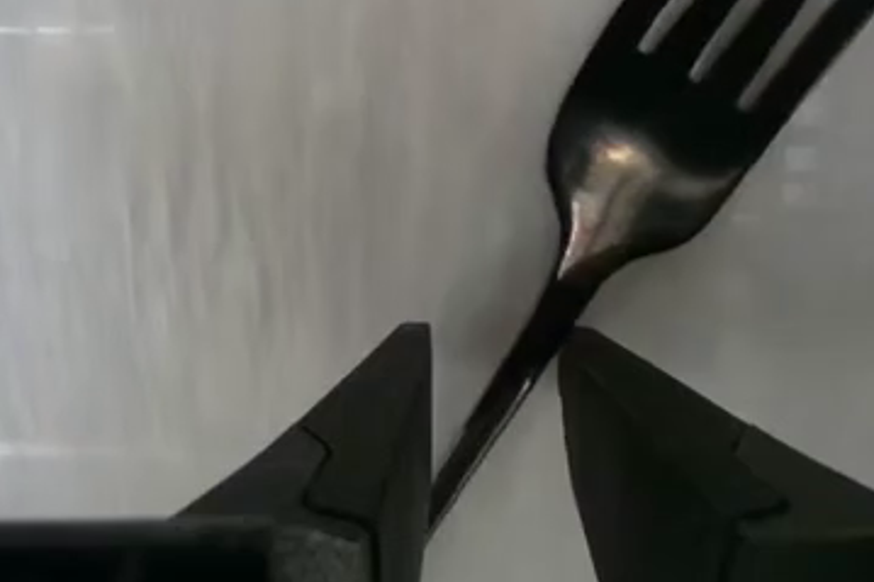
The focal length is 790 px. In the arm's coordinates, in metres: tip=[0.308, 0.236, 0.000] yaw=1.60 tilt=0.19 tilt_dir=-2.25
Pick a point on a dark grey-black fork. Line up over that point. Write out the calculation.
Dark grey-black fork: at (663, 140)
Where the gripper would land: (498, 357)
Error right in the picture ≈ 0.020 m
Error up in the picture ≈ 0.030 m
Picture right, in the arm's axes = (cos(yaw), sin(yaw)) = (cos(1.60), sin(1.60)) = (-0.029, 1.000)
Picture up, in the arm's axes = (-sin(yaw), cos(yaw)) = (-1.000, -0.029)
Move = error right × picture right + error up × picture up = 0.020 × (-0.029, 1.000) + 0.030 × (-1.000, -0.029) = (-0.031, 0.019) m
Goal = tip + move = (0.308, 0.236) + (-0.031, 0.019) = (0.277, 0.255) m
Length of the move = √((-0.031)² + 0.019²) = 0.036 m
Lined up to begin with (within 0.02 m)? 0.036 ≥ 0.02, so no
